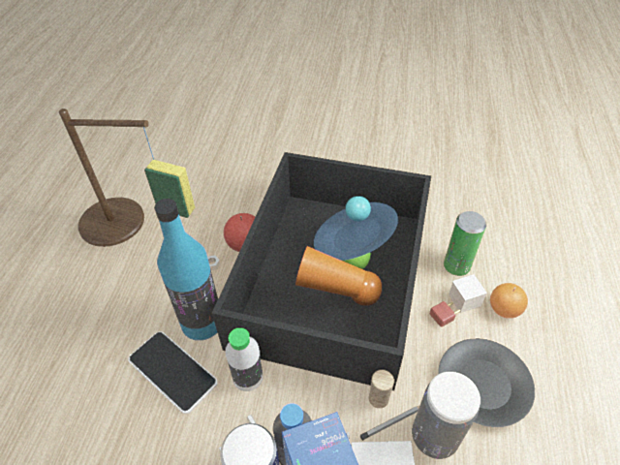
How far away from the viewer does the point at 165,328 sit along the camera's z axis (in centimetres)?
92.8

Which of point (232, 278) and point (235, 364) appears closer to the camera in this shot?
point (235, 364)

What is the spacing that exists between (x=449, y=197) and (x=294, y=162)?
0.356 meters

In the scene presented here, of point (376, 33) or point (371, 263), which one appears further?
point (376, 33)

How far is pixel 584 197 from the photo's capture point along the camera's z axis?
1.135m

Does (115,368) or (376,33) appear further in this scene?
(376,33)

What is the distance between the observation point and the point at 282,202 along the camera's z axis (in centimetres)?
108.1

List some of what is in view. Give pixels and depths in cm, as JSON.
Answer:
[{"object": "cube", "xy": [467, 294], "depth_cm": 91.9}, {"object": "sponge", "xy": [170, 185], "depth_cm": 88.8}, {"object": "charger", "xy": [443, 313], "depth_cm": 91.8}, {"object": "jar", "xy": [445, 415], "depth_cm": 66.9}]

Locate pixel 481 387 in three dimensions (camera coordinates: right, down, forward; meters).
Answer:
(0.281, 0.252, 0.845)

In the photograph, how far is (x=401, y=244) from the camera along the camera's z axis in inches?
41.26

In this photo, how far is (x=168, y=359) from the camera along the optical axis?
34.61 inches

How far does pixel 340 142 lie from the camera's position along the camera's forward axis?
1.268 metres

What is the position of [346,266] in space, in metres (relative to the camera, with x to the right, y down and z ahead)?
(0.061, 0.058, 0.875)

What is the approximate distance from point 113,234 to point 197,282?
357 mm

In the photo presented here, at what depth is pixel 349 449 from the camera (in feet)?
1.875

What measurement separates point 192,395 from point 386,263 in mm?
434

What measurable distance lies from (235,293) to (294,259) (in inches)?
7.26

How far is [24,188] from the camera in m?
1.174
